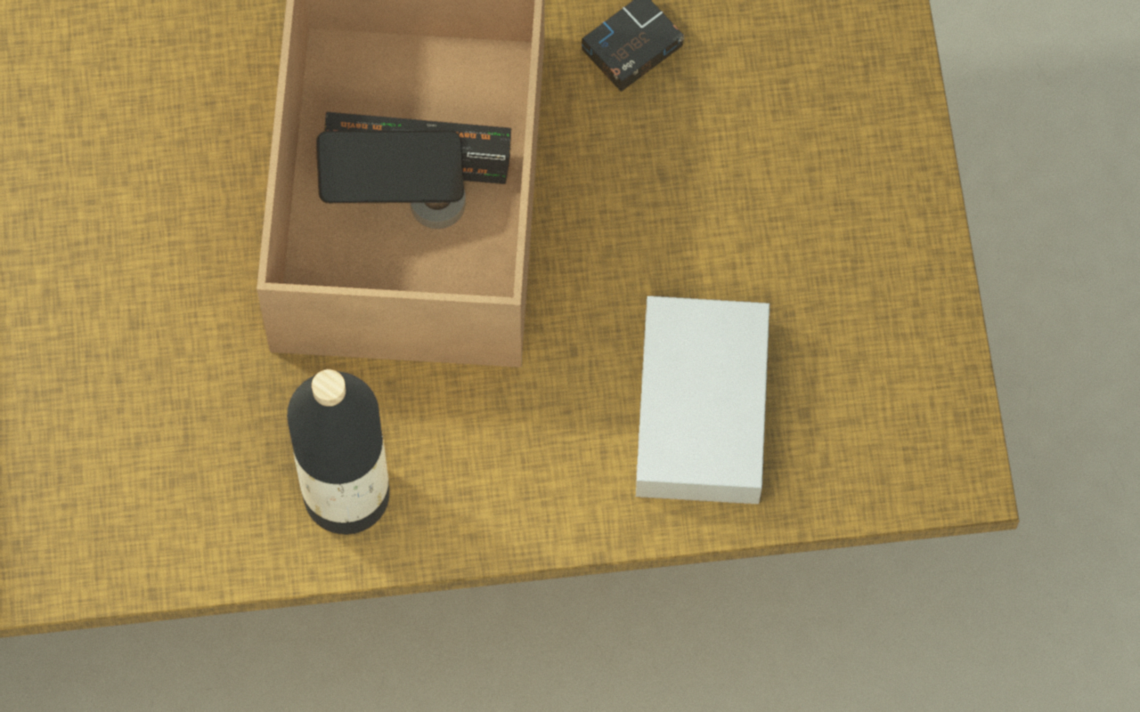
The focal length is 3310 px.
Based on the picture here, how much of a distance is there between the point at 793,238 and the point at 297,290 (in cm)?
54.8

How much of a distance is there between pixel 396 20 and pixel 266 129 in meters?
0.181

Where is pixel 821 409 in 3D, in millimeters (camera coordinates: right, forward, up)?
(258, 3401, -55)

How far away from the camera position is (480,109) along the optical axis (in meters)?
3.518

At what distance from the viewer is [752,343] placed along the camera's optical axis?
3.371 metres

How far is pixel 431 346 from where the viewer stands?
337.6 centimetres

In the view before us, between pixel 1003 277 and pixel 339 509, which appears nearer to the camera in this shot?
pixel 339 509

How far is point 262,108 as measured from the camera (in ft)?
11.548

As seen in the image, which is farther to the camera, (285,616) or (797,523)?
(285,616)

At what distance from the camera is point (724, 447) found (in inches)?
131.12

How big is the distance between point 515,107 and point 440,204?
137mm

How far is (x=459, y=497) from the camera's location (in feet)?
11.032

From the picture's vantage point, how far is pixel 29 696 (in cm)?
393.7

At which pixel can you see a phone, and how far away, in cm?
[389,166], 339.9 cm

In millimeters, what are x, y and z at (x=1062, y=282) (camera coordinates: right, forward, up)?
(616, 4143, 92)

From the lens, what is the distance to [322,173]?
11.074 feet

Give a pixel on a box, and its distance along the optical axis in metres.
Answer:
[631,43], 3.521 metres

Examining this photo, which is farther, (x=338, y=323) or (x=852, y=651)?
(x=852, y=651)

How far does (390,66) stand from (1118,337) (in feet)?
3.566
